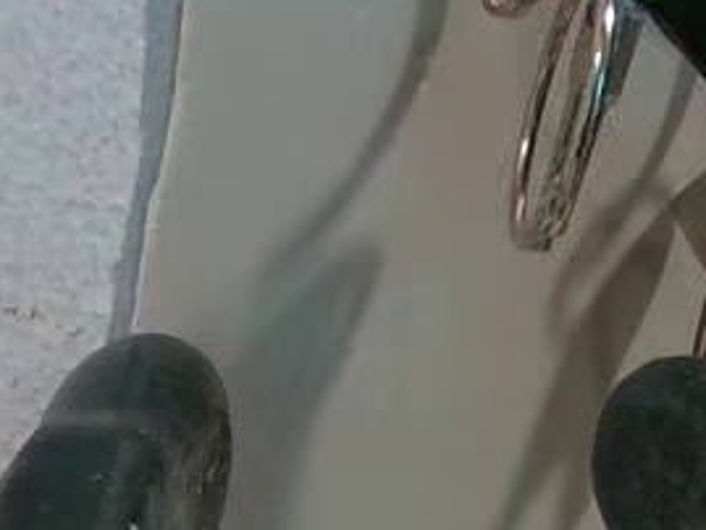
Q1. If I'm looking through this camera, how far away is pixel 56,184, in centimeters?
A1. 15.8 cm

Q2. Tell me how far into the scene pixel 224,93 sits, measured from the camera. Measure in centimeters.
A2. 16.4 cm

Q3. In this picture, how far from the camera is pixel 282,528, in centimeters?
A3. 19.5 cm

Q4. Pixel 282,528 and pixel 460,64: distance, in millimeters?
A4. 89 mm

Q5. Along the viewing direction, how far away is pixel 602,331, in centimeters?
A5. 21.9 cm

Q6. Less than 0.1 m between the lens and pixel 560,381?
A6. nope

